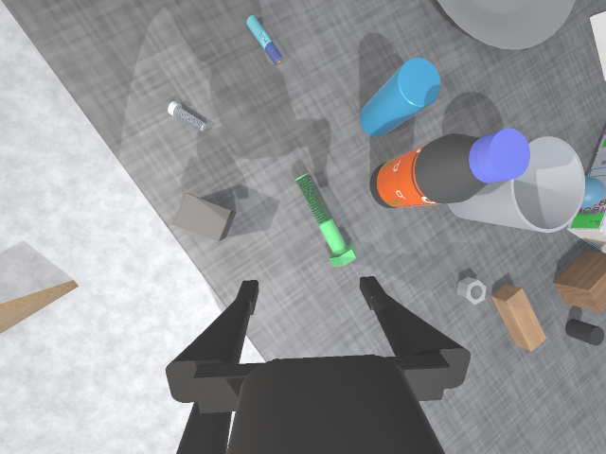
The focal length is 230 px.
Ranking the battery at pixel [264, 40] and the nut at pixel [475, 292] by depth, the farther comes out as the nut.
The depth of the bottle at pixel [450, 169] is 156 mm.
From the camera's viewpoint, the farther of the cup at pixel [535, 191] and the block at pixel [204, 218] is the cup.
Measured from the camera, pixel [332, 108] is 241 mm away.
